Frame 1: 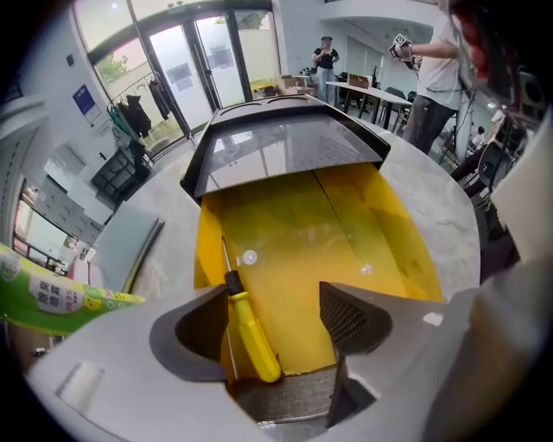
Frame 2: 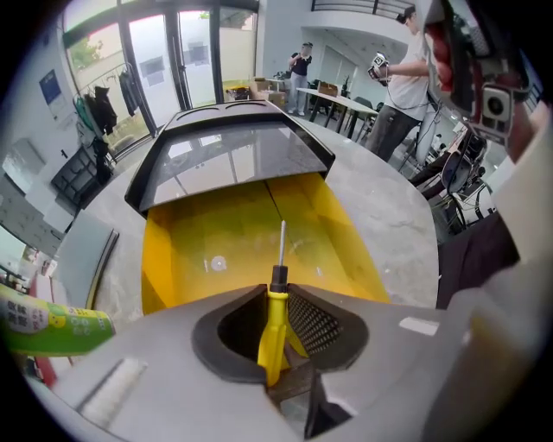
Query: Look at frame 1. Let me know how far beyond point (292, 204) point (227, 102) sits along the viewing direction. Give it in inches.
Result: 80.3
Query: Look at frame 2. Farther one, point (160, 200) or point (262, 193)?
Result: point (262, 193)
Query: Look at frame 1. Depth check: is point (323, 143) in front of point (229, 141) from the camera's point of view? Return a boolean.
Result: true
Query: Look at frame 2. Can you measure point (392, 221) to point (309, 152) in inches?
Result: 7.6
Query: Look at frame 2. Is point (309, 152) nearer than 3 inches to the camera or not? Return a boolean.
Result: false
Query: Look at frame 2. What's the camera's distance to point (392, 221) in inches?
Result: 7.3
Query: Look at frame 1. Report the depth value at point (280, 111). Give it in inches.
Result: 6.7
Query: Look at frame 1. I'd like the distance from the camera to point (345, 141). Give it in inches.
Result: 5.1
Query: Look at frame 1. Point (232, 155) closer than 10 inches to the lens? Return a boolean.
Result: true
